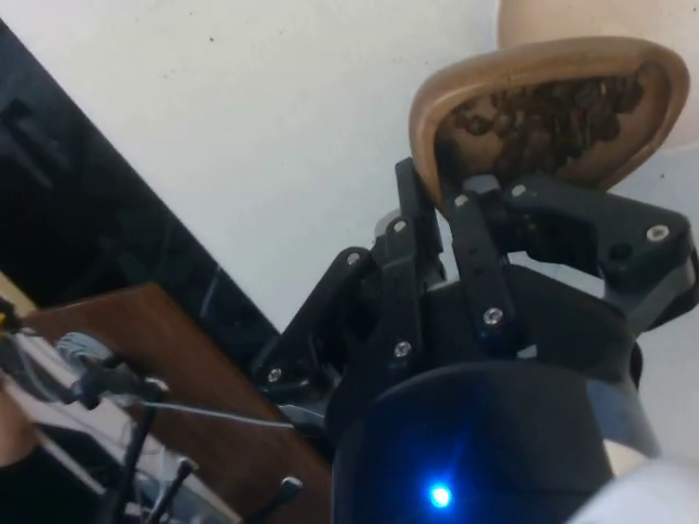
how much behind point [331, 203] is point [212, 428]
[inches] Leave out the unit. 20.8
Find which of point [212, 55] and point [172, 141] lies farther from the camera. point [172, 141]
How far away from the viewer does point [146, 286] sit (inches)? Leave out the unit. 31.9
